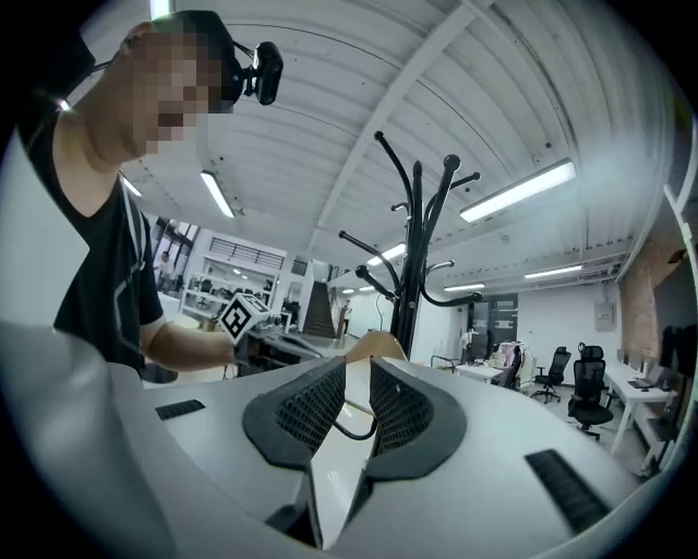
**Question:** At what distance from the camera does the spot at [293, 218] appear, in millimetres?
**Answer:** 3248mm.

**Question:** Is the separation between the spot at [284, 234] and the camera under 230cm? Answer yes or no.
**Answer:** No.

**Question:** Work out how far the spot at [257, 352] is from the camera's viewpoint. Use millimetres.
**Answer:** 229mm.

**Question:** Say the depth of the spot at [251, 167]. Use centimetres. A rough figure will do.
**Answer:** 189cm.

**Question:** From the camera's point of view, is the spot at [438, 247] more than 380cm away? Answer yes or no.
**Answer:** No.

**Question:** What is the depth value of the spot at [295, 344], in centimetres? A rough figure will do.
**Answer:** 28cm.

